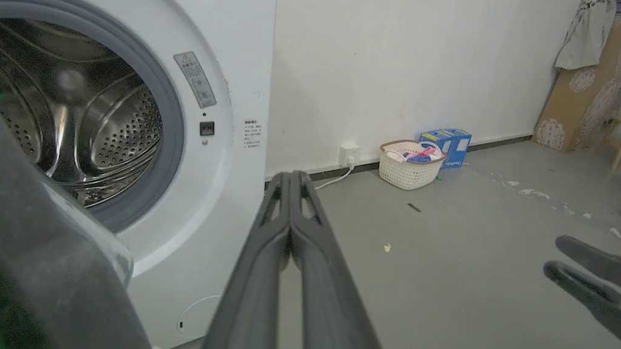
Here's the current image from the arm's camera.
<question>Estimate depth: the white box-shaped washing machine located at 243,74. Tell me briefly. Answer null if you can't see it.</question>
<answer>About 16.3 inches.</answer>
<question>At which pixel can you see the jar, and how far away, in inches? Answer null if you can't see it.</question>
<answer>null</answer>
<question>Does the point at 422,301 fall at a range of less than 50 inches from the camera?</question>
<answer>Yes.</answer>
